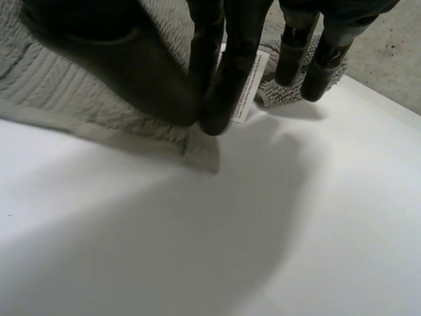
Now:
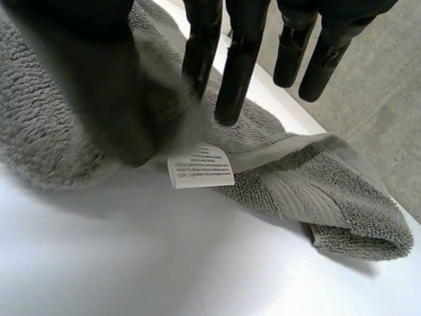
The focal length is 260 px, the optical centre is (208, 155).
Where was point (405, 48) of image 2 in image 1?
out of view
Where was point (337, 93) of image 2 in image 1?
out of view
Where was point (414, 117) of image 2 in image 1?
out of view
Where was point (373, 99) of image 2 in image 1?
out of view
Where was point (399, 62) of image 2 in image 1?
out of view
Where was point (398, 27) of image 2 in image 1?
out of view
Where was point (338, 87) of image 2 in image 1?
out of view
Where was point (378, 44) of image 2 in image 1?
out of view
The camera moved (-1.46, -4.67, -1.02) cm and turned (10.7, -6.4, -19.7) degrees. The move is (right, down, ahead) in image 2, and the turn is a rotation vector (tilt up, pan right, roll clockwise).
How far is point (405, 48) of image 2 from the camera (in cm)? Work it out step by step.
Match in image 1: out of view, so can't triangulate
Depth: about 53.2 cm
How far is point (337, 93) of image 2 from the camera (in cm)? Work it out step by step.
Match in image 1: out of view, so can't triangulate
Depth: about 62.7 cm
